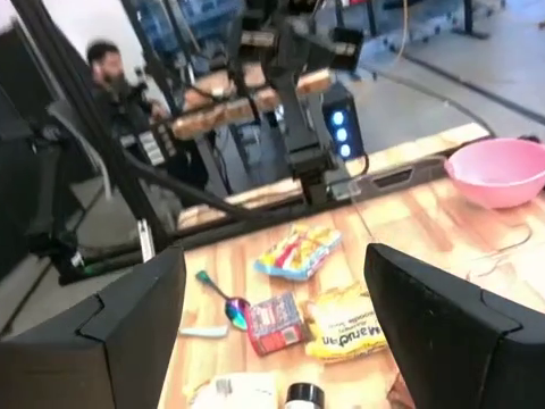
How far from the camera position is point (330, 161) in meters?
0.732

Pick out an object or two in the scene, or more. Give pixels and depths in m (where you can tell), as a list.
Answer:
- bowl (501,170): 0.676 m
- person (109,68)
- packets (296,250): 0.643 m

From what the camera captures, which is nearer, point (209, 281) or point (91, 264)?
point (209, 281)

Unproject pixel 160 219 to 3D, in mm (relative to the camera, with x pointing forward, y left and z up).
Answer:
(795, 246, -34)

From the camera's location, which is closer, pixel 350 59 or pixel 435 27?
pixel 350 59

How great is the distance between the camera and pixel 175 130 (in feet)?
5.919

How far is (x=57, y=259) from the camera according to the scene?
0.810m

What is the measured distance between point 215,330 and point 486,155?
0.572m

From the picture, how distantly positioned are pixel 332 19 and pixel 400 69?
4.068 metres

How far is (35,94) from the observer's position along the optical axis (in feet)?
9.757

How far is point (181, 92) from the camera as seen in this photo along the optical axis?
1979mm

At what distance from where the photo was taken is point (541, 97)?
272.6cm

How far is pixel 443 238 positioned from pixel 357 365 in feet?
0.895

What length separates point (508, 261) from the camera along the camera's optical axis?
1.804ft

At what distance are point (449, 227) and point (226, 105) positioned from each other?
1.383 m

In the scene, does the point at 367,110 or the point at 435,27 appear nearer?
the point at 367,110

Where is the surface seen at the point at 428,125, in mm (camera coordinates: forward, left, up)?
(2839, -1167, 593)

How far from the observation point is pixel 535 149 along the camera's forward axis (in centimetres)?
64.1
